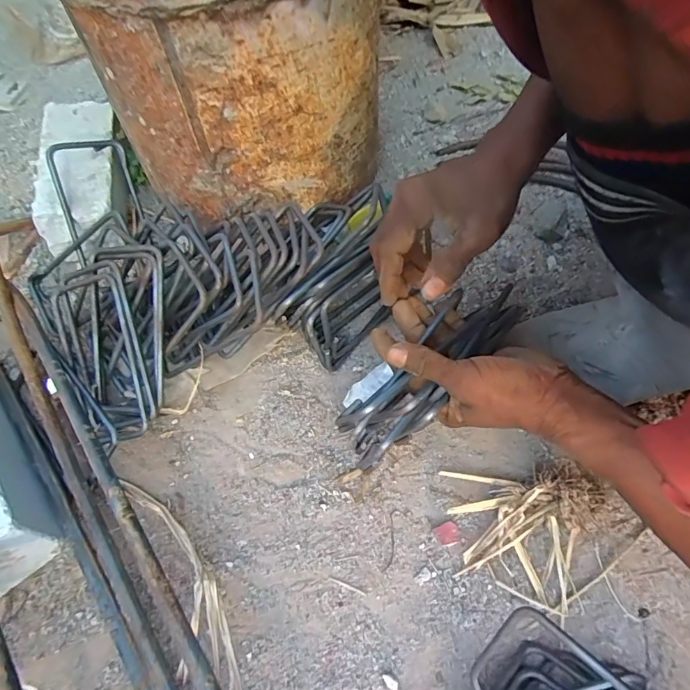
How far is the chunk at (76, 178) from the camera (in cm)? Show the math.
Edges: (63, 104), (55, 256)
Real size ≈ 16.8 cm
Size in the image = √((63 − 55)² + (256 − 104)²) = 152 px
Focal length ≈ 460 px
Depth = focal length × real size / size in the image = 460 × 16.8 / 152 = 50.8 cm
